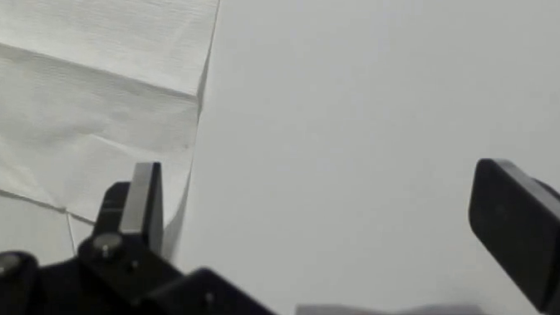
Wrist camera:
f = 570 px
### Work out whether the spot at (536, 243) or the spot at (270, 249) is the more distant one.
spot at (270, 249)

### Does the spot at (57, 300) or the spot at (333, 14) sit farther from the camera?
spot at (333, 14)

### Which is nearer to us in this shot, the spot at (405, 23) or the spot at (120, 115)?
spot at (405, 23)

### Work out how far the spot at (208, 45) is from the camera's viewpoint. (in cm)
25.4

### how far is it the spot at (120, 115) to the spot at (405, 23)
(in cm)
14.2

